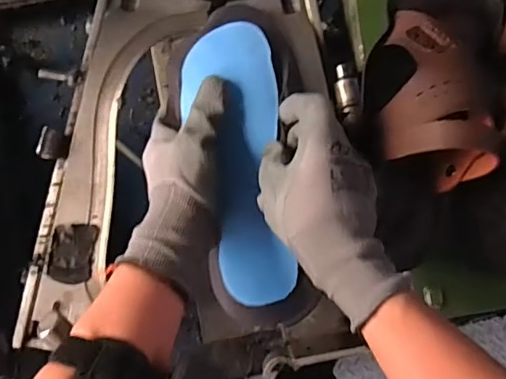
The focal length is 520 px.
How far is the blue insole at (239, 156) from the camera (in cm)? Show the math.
Edge pixels: (225, 22), (248, 307)
Real span ≈ 25.0 cm
Span in the image = √((248 - 225)² + (307 - 22)²) = 286 px
Distance from the camera = focal length × real span / span in the image = 520 × 25.0 / 286 = 45.5 cm
